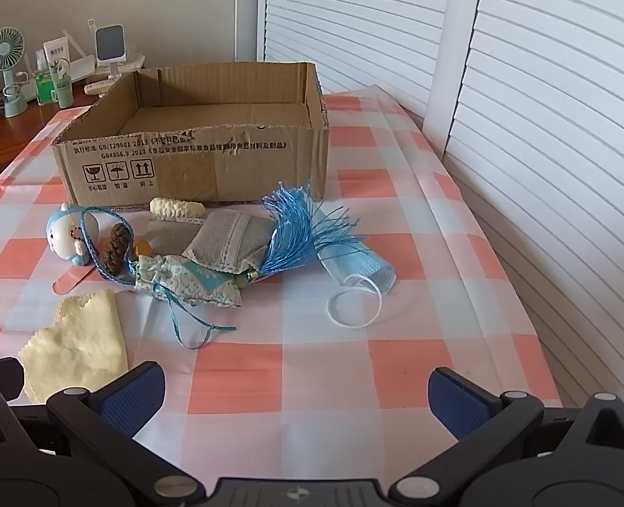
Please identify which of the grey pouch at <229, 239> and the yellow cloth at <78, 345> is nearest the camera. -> The yellow cloth.
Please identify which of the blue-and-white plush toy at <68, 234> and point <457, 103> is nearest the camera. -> The blue-and-white plush toy at <68, 234>.
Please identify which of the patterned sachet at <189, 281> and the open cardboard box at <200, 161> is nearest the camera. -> The patterned sachet.
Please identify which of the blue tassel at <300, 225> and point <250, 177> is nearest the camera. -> The blue tassel at <300, 225>.
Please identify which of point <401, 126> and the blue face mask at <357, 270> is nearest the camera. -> The blue face mask at <357, 270>.
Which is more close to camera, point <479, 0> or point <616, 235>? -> Point <616, 235>.
